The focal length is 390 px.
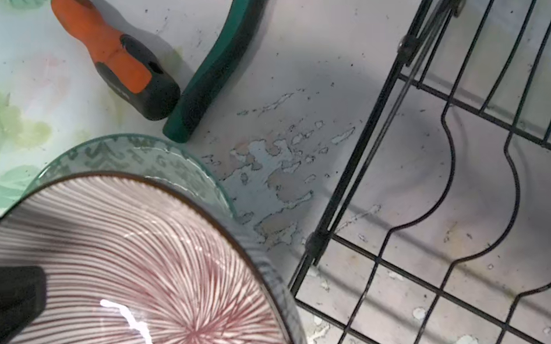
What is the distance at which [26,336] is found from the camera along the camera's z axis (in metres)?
0.134

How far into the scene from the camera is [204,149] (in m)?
0.247

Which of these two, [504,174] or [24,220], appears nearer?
[24,220]

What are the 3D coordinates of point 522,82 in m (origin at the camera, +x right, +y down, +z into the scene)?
(0.146, -0.050, 0.222)

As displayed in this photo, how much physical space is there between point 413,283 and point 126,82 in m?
0.193

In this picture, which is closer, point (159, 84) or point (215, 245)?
point (215, 245)

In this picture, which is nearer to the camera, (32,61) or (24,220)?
(24,220)

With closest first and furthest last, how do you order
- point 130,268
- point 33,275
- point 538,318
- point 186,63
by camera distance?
point 33,275 → point 130,268 → point 538,318 → point 186,63

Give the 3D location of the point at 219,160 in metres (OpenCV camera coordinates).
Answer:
(-0.033, -0.006, 0.245)

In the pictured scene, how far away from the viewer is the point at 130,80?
22.5 centimetres

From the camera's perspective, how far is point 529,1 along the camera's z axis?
0.745 feet

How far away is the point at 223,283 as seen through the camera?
0.136 m

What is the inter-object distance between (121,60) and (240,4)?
0.074 metres

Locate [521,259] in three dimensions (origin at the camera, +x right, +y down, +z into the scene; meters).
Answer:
(0.139, 0.046, 0.213)

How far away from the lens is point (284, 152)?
0.787 ft

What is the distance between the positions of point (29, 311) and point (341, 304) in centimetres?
15.8

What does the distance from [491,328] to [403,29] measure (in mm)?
170

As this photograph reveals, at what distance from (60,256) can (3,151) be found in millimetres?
173

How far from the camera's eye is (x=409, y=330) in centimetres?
21.8

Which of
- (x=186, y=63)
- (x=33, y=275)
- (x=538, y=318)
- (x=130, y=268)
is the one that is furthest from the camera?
(x=186, y=63)

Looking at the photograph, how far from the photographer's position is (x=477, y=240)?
0.217 metres

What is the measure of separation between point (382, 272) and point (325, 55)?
0.416 feet

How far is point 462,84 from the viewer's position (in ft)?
0.748
